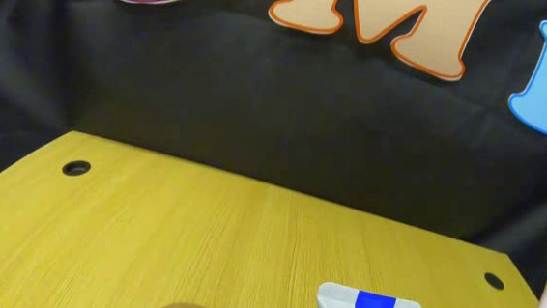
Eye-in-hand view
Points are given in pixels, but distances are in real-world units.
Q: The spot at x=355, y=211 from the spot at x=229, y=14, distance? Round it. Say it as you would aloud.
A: Forty-nine centimetres
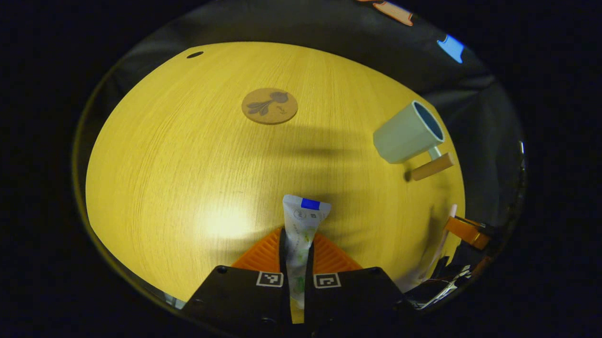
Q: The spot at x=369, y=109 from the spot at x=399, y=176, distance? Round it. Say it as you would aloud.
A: Sixteen centimetres
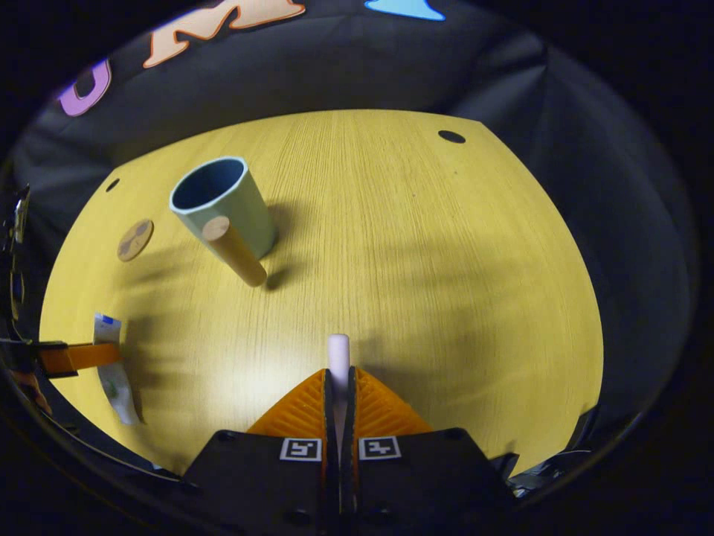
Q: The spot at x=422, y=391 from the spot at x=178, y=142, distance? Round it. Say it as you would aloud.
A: Seventy-six centimetres
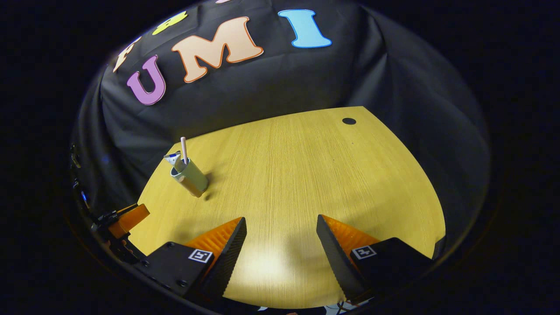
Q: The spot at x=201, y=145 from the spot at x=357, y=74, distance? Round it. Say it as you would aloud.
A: Eighty-eight centimetres
